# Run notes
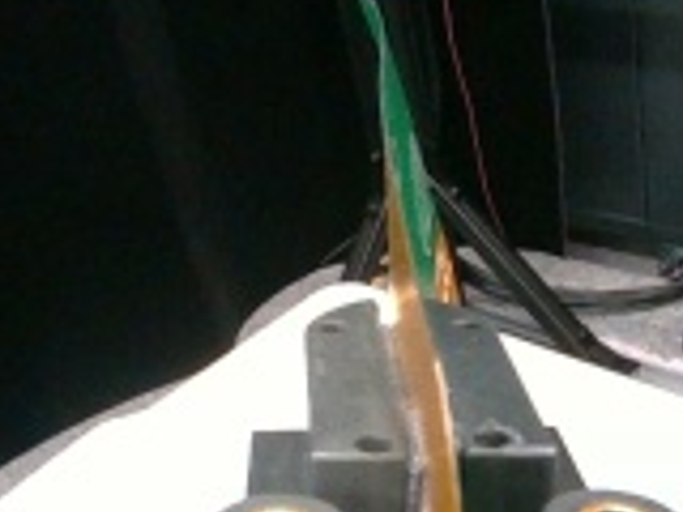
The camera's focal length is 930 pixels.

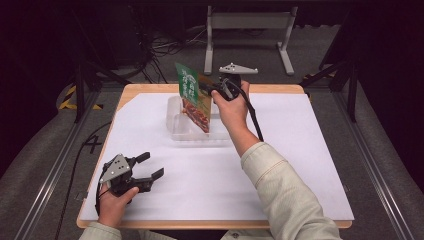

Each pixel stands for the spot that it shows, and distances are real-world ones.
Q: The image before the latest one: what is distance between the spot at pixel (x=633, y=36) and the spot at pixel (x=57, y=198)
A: approx. 0.943 meters
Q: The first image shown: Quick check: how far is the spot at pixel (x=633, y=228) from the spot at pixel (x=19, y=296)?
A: approx. 1.081 meters
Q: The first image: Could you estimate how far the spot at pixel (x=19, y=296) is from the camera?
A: approx. 1.136 meters
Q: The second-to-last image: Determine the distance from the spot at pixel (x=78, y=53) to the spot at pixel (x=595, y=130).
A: approx. 0.921 meters
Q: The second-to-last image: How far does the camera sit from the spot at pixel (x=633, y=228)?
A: approx. 1.689 meters
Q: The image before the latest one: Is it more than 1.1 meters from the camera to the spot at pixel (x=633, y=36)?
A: yes
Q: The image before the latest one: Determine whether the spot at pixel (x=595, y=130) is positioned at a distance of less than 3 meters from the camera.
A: yes
